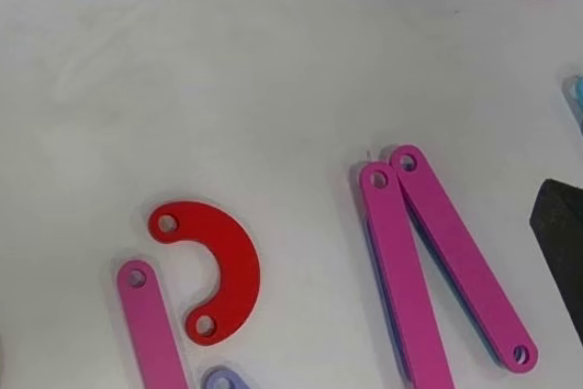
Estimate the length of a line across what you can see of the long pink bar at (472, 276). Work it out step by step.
Actual size: about 12.9 cm
Edge pixels: (397, 149), (527, 370)
Apparent size = sqrt((527 - 397)^2 + (370 - 149)^2) = 256 px
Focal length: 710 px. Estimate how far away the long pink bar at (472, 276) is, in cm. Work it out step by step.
Distance from the camera = focal length * actual size / apparent size = 710 * 12.9 / 256 = 35.8 cm
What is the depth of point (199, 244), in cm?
33.8
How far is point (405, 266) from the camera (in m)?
0.348
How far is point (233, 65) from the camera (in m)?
0.361
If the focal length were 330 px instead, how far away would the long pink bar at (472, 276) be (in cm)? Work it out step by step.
Distance from the camera = focal length * actual size / apparent size = 330 * 12.9 / 256 = 16.6 cm
